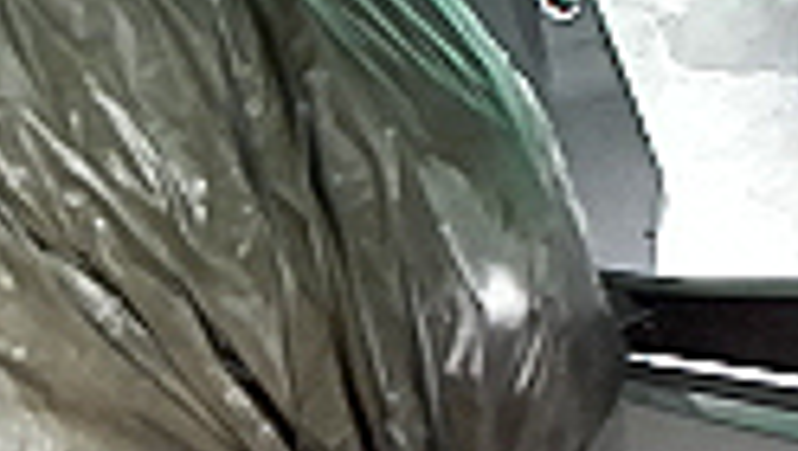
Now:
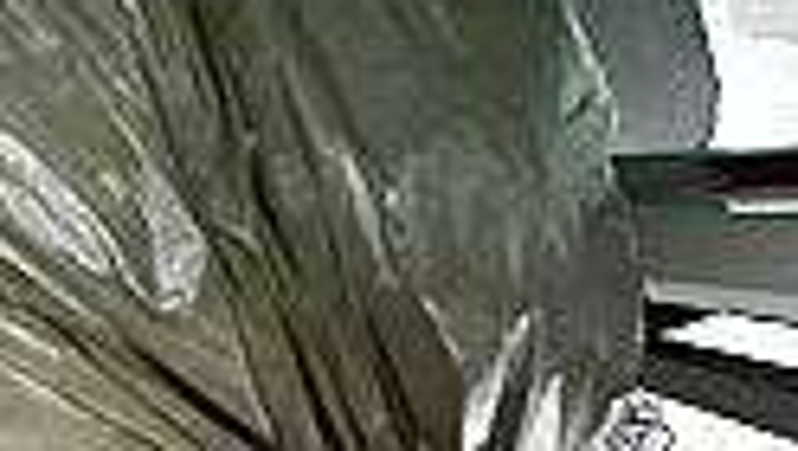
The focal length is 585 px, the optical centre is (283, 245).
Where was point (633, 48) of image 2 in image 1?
[576, 143]
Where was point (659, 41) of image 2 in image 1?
[600, 135]
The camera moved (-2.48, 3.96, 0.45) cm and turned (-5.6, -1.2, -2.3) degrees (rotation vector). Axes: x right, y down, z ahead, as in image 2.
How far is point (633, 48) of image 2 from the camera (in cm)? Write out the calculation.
Match in image 1: (576, 143)
Lens distortion: small
Without the rotation = (576, 143) rotated by (5.6, 1.2, 2.3) degrees = (603, 94)
Disparity in y = 94 − 48 = 46 px
Pixels from centre = 94 − 245 = -151 px
Depth = (focal length × move down − pixels from centre × move ahead) ÷ disparity = (585 × 3.96 − (-151) × 0.45) ÷ 46 = (2316.6 − (-67.95)) ÷ 46 = 2384.55 ÷ 46 = 51.8 cm
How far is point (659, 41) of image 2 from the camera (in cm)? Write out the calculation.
Match in image 1: (600, 135)
Lens distortion: small
Without the rotation = (600, 135) rotated by (5.6, 1.2, 2.3) degrees = (629, 86)
Disparity in y = 86 − 41 = 45 px
Pixels from centre = 86 − 245 = -159 px
Depth = (focal length × move down − pixels from centre × move ahead) ÷ disparity = (585 × 3.96 − (-159) × 0.45) ÷ 45 = (2316.6 − (-71.55)) ÷ 45 = 2388.15 ÷ 45 = 53.1 cm
